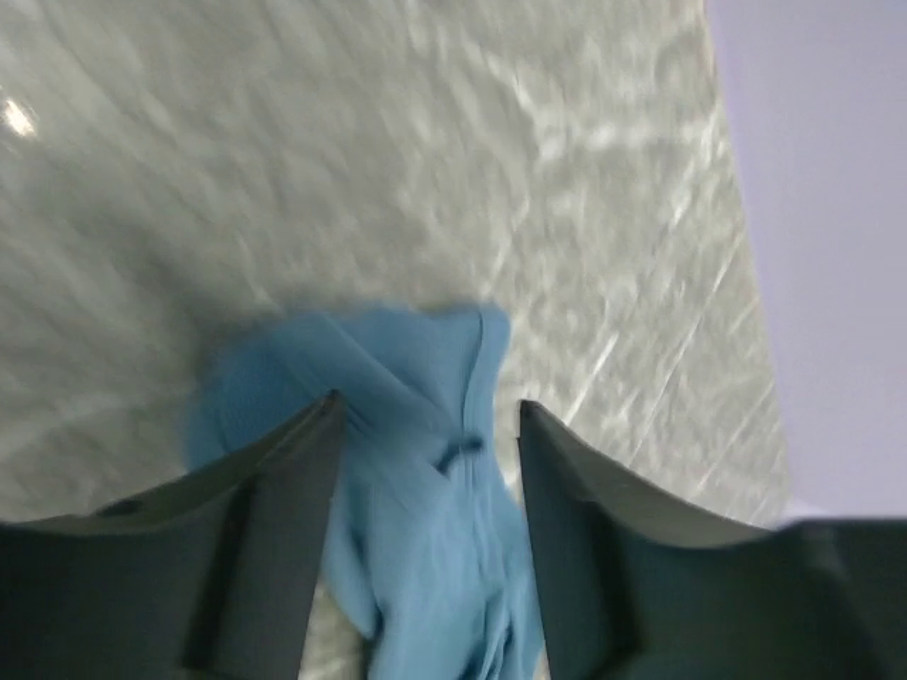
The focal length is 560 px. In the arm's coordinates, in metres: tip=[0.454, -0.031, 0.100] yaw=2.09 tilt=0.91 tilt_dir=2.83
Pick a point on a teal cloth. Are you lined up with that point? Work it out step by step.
Teal cloth: at (427, 546)
Going straight down, the gripper lands at: (293, 344)
Offset right in the picture ≈ 0.040 m
Offset up in the picture ≈ -0.094 m
Picture right, in the arm's axes = (cos(yaw), sin(yaw)) = (cos(2.09), sin(2.09)) = (-0.496, 0.868)
Picture up, in the arm's axes = (-sin(yaw), cos(yaw)) = (-0.868, -0.496)
Move = offset right × picture right + offset up × picture up = 0.040 × (-0.496, 0.868) + (-0.094) × (-0.868, -0.496) = (0.062, 0.081) m
Goal = tip + move = (0.454, -0.031) + (0.062, 0.081) = (0.516, 0.050) m
Length of the move = √(0.062² + 0.081²) = 0.102 m
Lined up (within 0.02 m)? 0.102 ≥ 0.02, so no
